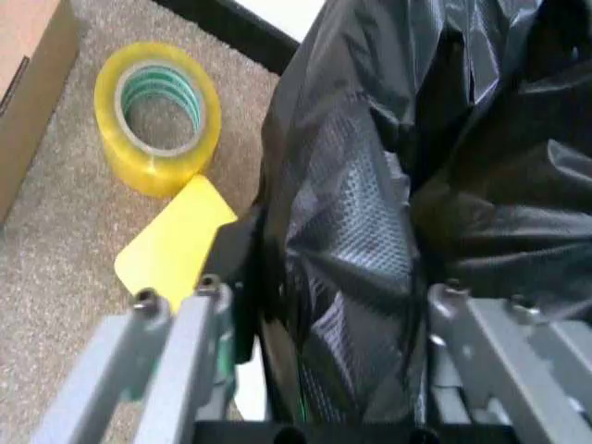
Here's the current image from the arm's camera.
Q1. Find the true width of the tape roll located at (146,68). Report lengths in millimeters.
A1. 119 mm

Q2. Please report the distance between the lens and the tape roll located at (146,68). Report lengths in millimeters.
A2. 313 mm

